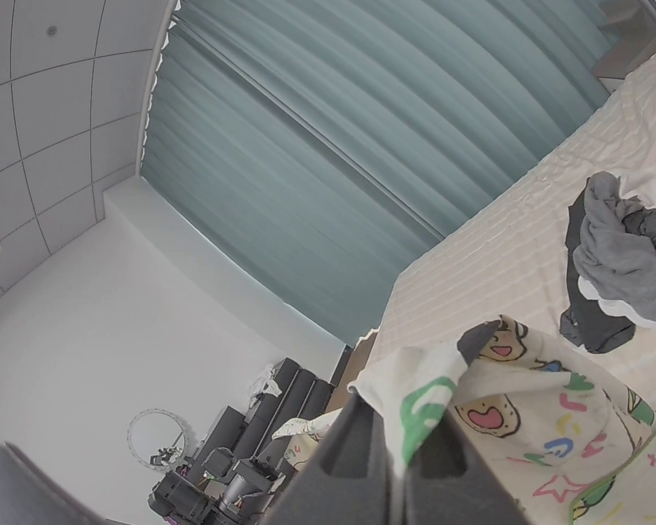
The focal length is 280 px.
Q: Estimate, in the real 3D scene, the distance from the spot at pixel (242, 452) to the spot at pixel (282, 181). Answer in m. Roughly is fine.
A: 2.1 metres
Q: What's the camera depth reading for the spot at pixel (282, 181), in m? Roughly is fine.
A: 2.0 metres
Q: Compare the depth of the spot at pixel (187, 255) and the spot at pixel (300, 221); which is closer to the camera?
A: The spot at pixel (300, 221)
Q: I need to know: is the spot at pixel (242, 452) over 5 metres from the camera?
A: No
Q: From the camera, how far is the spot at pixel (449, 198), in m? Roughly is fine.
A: 1.5 metres
